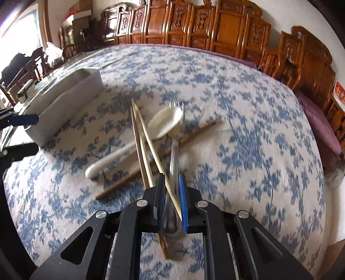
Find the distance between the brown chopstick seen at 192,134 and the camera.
The z-distance from the camera to the brown chopstick seen at 192,134 is 18.3 centimeters.

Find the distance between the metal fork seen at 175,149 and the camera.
The z-distance from the camera to the metal fork seen at 175,149 is 16.5 centimeters.

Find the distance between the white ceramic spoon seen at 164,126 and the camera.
The z-distance from the camera to the white ceramic spoon seen at 164,126 is 17.8 centimeters.

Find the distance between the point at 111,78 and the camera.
The z-distance from the camera to the point at 111,78 is 30.2 centimeters.

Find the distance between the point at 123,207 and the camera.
The z-distance from the camera to the point at 123,207 is 12.5 centimeters.

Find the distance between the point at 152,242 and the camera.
The z-distance from the camera to the point at 152,242 is 10.5 centimeters.

